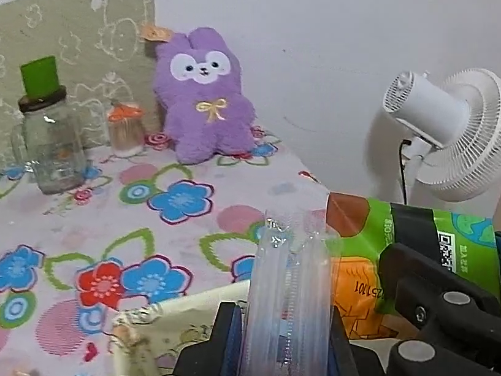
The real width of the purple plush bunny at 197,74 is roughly 119 mm.
